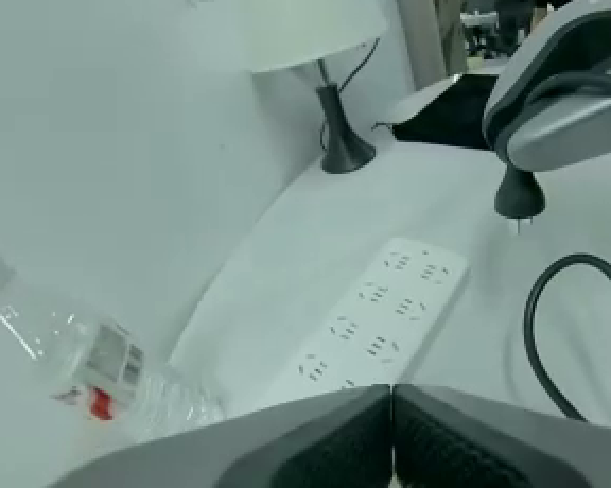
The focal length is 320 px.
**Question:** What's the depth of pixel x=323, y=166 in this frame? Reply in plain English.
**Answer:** Roughly 0.543 meters from the viewpoint.

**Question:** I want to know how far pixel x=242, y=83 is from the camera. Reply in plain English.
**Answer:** 0.456 meters, roughly.

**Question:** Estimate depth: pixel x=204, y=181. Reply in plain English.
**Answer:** 0.423 meters or so.

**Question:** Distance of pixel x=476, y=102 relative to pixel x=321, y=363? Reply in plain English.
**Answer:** It's about 0.564 meters.

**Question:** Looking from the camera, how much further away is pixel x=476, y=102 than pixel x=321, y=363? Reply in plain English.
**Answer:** Roughly 0.275 meters farther from the camera.

